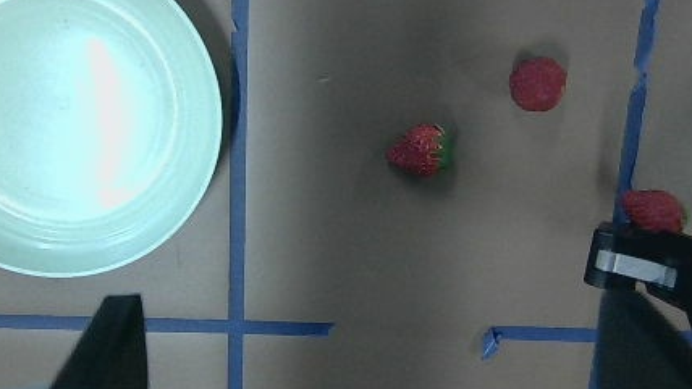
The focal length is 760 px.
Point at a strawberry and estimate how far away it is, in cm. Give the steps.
Location: (419, 152)
Edges: (388, 150), (450, 150)
Apparent size = 450 - 388 = 62 px
Actual size ≈ 3.6 cm
Distance from the camera = focal length * actual size / apparent size = 760 * 3.6 / 62 = 44.1 cm
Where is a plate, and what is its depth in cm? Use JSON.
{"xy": [49, 112], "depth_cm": 44.4}
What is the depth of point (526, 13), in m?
0.435
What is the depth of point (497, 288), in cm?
47.9
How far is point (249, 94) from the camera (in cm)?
44.7
